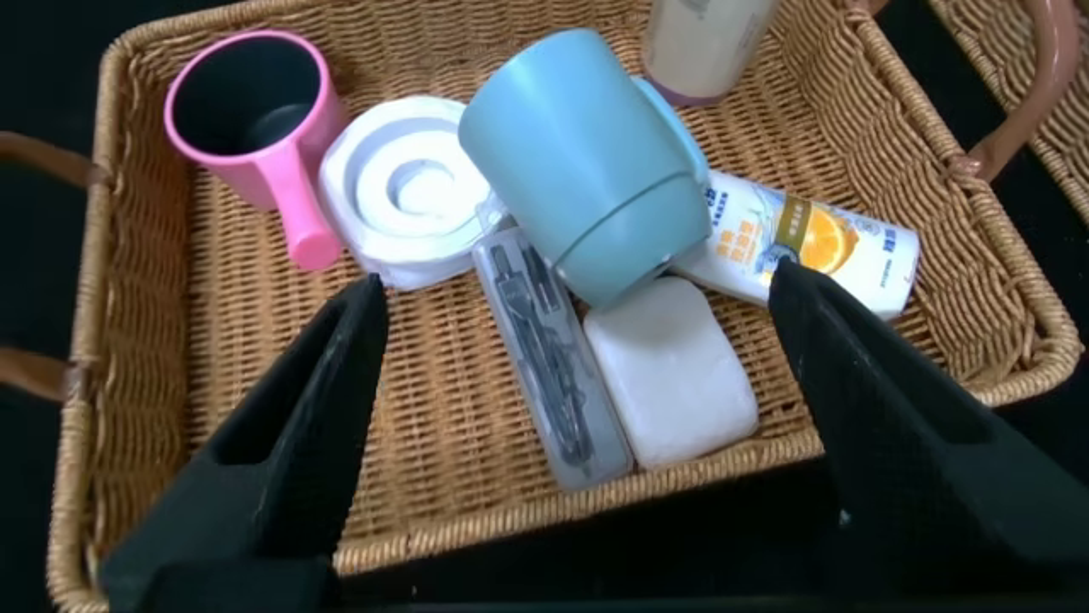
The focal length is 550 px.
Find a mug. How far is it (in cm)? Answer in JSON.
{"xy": [256, 118], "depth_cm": 33.2}
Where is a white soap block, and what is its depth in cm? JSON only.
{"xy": [667, 358], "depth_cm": 24.5}
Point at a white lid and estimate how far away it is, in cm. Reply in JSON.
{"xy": [414, 206], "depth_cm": 28.9}
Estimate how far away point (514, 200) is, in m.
0.22
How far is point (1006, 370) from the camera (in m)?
0.22
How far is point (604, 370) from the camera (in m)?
0.25
